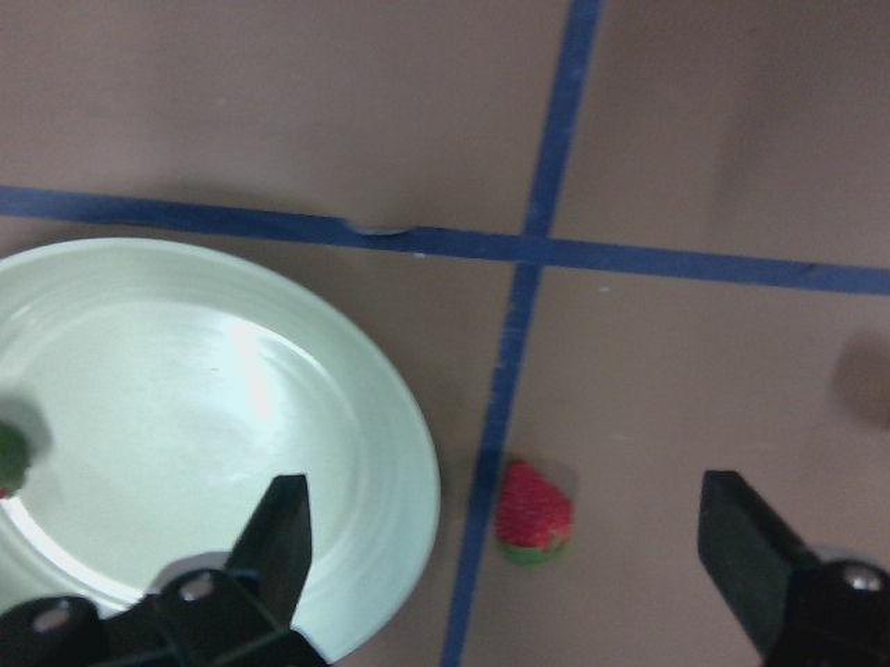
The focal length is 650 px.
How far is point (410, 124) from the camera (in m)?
0.200
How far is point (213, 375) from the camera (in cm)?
22.8
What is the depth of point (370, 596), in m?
0.262
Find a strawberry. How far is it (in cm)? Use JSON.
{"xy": [533, 514], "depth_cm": 24.5}
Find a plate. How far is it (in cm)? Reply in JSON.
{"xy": [174, 375], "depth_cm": 22.8}
